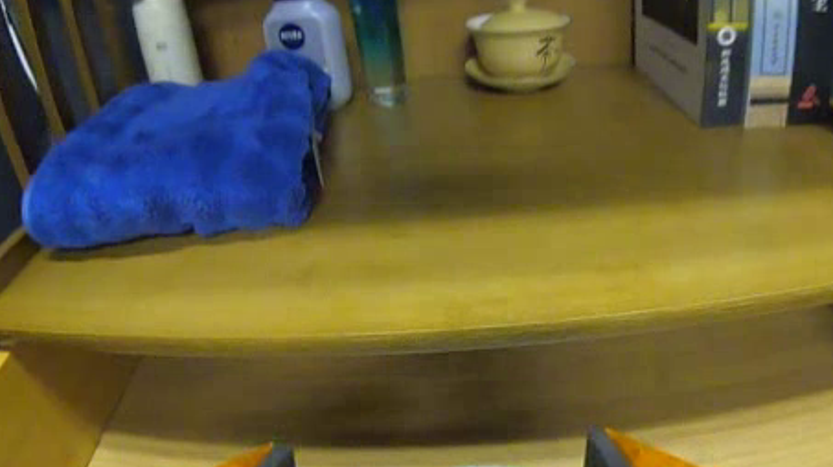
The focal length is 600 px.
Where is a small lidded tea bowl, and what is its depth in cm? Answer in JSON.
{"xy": [517, 39], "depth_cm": 43.1}
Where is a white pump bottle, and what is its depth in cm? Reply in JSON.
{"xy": [160, 13], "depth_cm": 41.3}
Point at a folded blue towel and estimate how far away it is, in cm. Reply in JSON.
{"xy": [179, 159], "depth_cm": 28.1}
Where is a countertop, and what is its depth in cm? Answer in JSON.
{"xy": [493, 236], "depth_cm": 28.5}
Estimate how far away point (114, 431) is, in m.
0.325
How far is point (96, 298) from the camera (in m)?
0.262
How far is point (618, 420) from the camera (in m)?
0.311
